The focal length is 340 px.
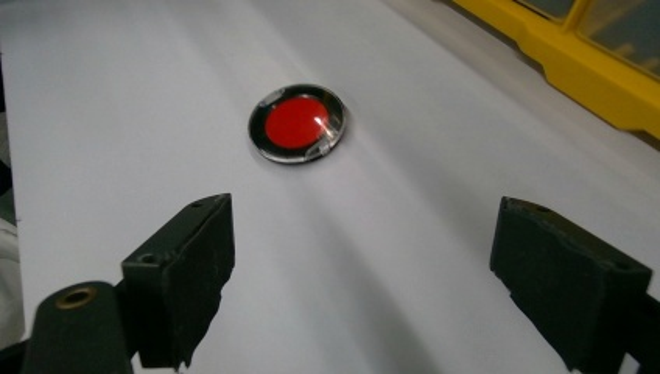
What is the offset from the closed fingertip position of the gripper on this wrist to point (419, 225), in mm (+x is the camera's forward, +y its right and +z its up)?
(63, 38, -13)

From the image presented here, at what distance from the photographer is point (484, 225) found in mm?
170

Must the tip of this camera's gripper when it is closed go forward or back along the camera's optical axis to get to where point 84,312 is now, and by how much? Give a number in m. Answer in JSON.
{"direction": "back", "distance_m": 0.060}

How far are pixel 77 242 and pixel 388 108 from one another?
0.208 meters

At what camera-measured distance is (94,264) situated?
19.3cm

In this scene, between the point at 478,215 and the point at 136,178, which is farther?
the point at 136,178

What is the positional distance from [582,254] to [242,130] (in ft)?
0.661

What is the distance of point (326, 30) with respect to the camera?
268 millimetres

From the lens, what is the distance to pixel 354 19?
0.269 m

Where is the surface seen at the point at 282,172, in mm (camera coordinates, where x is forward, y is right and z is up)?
(205, -28, 9)

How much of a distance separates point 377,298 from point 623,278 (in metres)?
0.110

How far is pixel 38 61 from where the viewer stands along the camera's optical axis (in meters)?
0.307

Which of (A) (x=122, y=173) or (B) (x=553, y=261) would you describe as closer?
(B) (x=553, y=261)

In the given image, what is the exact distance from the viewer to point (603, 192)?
168 millimetres

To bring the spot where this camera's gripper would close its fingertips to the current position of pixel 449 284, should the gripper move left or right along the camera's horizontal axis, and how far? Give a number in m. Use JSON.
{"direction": "right", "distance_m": 0.047}

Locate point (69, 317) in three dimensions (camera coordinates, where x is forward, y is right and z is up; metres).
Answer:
(0.052, -0.040, -0.020)

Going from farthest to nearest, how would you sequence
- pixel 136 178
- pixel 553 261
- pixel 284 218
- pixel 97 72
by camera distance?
pixel 97 72, pixel 136 178, pixel 284 218, pixel 553 261

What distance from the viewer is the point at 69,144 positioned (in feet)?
0.811

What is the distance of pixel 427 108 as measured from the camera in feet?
0.698

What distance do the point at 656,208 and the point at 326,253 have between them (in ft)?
0.525

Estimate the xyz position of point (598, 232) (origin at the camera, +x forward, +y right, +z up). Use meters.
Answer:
(0.159, 0.127, -0.022)

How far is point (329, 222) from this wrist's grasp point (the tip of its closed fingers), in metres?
0.073

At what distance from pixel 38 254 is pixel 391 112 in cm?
23.3

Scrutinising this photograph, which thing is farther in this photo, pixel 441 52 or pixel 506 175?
pixel 441 52

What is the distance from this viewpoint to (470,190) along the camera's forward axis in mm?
180

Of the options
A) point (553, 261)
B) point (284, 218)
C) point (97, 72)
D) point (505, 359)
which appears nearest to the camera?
point (553, 261)

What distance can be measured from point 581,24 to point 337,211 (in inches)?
6.83
